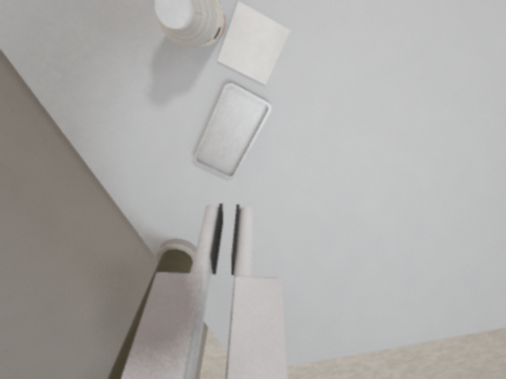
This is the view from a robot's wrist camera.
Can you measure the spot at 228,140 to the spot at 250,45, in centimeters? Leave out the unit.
14
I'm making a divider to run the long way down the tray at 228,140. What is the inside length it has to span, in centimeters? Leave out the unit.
14
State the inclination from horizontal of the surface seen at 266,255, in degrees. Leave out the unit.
0
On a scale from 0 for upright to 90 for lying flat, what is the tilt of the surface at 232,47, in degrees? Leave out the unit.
90
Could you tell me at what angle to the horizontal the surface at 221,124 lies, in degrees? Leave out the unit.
0
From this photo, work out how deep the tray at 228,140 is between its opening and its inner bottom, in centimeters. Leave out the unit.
1
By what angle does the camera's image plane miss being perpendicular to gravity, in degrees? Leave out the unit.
30
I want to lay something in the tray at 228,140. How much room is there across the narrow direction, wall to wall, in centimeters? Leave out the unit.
7
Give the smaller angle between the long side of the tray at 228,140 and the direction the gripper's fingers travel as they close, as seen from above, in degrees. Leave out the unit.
65
